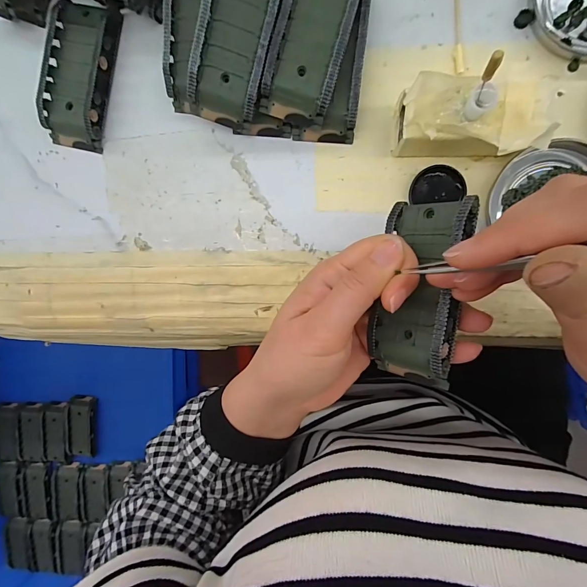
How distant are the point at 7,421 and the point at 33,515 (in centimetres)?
16.8

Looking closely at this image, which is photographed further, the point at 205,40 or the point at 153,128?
the point at 153,128

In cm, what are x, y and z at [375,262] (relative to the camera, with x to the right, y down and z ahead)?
(4.0, -1.5, 16.7)

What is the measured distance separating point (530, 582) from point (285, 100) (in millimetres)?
285

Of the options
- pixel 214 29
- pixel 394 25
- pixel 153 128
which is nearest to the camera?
pixel 214 29

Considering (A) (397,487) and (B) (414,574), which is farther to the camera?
(A) (397,487)

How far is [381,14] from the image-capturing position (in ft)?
0.778

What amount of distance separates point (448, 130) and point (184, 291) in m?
0.204

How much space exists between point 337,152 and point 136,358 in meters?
0.480

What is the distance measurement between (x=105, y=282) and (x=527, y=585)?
30.9 centimetres

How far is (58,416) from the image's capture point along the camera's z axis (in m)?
0.535

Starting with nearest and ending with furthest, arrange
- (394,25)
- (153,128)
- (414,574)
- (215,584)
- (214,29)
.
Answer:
(414,574)
(215,584)
(214,29)
(394,25)
(153,128)

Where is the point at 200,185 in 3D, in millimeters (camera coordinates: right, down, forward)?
(-71, -81, 259)

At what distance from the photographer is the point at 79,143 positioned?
266 mm

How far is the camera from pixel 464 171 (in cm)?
23.5

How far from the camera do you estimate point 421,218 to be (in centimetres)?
18.7

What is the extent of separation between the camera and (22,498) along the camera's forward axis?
0.551 m

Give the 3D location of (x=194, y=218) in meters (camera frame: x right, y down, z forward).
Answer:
(-0.076, -0.057, 0.261)

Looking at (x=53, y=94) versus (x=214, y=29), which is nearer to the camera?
(x=214, y=29)

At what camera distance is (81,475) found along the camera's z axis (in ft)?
1.772

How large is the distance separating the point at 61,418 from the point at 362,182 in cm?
58.5

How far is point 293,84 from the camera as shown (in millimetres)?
219

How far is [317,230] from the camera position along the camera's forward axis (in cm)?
25.0
